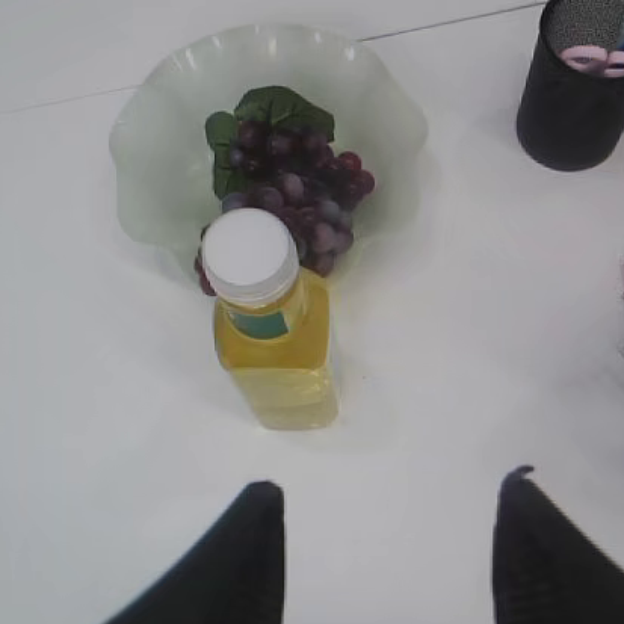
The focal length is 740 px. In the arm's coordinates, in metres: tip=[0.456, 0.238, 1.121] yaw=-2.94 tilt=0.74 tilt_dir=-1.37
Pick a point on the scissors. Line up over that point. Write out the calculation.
Scissors: at (609, 50)
Where the gripper would land: (382, 602)
Offset right in the image ≈ 0.145 m
Offset up in the image ≈ 0.334 m
Image right, in the arm's axes = (cos(yaw), sin(yaw)) = (cos(-2.94), sin(-2.94)) = (-0.980, -0.200)
Image up, in the arm's axes = (-sin(yaw), cos(yaw)) = (0.200, -0.980)
Move = offset right · image right + offset up · image up = 0.145 · (-0.980, -0.200) + 0.334 · (0.200, -0.980) = (-0.075, -0.356) m
New position = tip + move = (0.456, 0.238) + (-0.075, -0.356) = (0.381, -0.118) m
Distance to move = √((-0.075)² + (-0.356)²) = 0.364 m
Already lined up (within 0.02 m)? 0.364 ≥ 0.02, so no
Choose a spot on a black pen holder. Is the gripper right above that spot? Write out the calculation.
Black pen holder: at (579, 114)
Where the gripper would land: (382, 602)
Offset right in the image ≈ 0.132 m
Offset up in the image ≈ 0.311 m
Image right, in the arm's axes = (cos(yaw), sin(yaw)) = (cos(-2.94), sin(-2.94)) = (-0.980, -0.200)
Image up, in the arm's axes = (-sin(yaw), cos(yaw)) = (0.200, -0.980)
Move = offset right · image right + offset up · image up = 0.132 · (-0.980, -0.200) + 0.311 · (0.200, -0.980) = (-0.067, -0.331) m
New position = tip + move = (0.456, 0.238) + (-0.067, -0.331) = (0.389, -0.093) m
Distance to move = √((-0.067)² + (-0.331)²) = 0.338 m
Lined up (within 0.02 m)? 0.338 ≥ 0.02, so no
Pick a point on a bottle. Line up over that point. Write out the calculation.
Bottle: at (271, 324)
Where the gripper would land: (382, 602)
Offset right in the image ≈ -0.053 m
Offset up in the image ≈ 0.119 m
Image right, in the arm's axes = (cos(yaw), sin(yaw)) = (cos(-2.94), sin(-2.94)) = (-0.980, -0.200)
Image up, in the arm's axes = (-sin(yaw), cos(yaw)) = (0.200, -0.980)
Move = offset right · image right + offset up · image up = -0.053 · (-0.980, -0.200) + 0.119 · (0.200, -0.980) = (0.076, -0.106) m
New position = tip + move = (0.456, 0.238) + (0.076, -0.106) = (0.532, 0.132) m
Distance to move = √(0.076² + (-0.106)²) = 0.130 m
Already lined up (within 0.02 m)? 0.130 ≥ 0.02, so no
